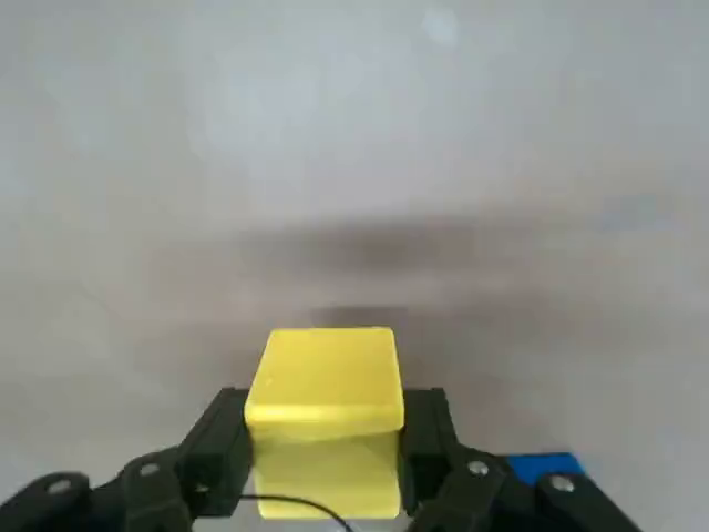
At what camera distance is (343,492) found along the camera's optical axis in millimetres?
131

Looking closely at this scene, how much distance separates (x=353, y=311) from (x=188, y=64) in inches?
6.02

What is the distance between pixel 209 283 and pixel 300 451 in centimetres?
14.0

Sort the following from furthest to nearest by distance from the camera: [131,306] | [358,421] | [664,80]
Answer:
[131,306] > [664,80] > [358,421]

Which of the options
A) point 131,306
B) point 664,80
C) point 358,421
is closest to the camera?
point 358,421

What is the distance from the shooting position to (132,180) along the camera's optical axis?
0.23 m

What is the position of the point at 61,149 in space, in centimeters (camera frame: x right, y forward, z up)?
(-15.6, 22.3, 6.4)

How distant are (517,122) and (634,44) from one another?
6.3 centimetres

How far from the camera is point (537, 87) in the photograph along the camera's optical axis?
0.21 m

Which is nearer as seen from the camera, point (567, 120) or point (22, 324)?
point (567, 120)

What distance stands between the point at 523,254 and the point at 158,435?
0.24m

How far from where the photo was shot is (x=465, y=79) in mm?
210

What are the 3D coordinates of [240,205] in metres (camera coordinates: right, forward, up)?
(-0.062, 0.228, 0.035)

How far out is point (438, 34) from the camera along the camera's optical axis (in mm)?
205

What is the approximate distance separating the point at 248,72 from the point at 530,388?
0.23 meters

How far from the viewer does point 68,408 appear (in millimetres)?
263

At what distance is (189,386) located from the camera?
25.7 centimetres

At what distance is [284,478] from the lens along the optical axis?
0.425ft

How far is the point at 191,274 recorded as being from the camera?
0.784 feet

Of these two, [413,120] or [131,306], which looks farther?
[131,306]

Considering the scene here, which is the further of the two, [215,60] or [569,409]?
[569,409]

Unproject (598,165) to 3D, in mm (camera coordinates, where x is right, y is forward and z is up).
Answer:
(124, 218, 54)

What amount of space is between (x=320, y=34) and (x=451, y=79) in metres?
0.07
